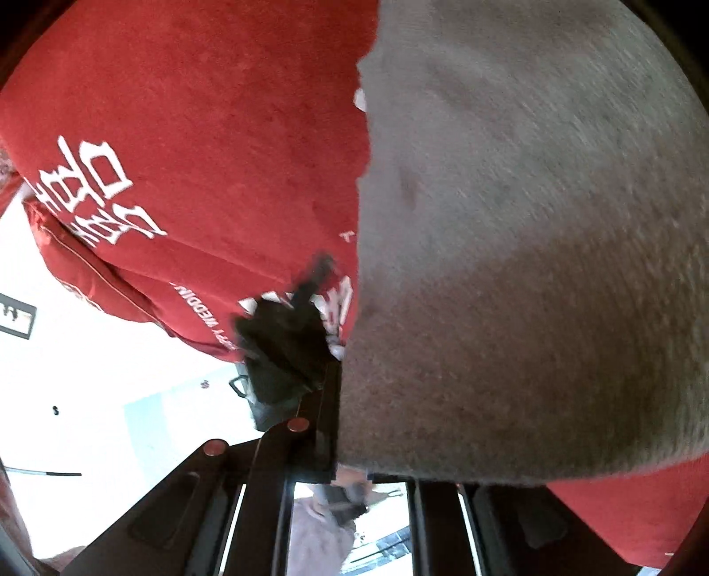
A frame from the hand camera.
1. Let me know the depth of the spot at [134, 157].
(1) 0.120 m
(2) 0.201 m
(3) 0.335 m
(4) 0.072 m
(2)
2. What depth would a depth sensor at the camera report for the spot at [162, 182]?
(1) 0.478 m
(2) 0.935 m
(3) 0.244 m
(3)
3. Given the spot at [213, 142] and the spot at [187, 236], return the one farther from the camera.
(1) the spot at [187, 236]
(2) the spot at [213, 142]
(1)
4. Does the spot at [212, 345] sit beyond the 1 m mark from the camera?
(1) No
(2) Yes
(1)
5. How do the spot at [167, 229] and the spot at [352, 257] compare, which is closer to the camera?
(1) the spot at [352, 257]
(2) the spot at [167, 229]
(2)
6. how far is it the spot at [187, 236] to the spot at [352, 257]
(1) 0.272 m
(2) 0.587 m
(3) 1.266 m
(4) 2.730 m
(1)
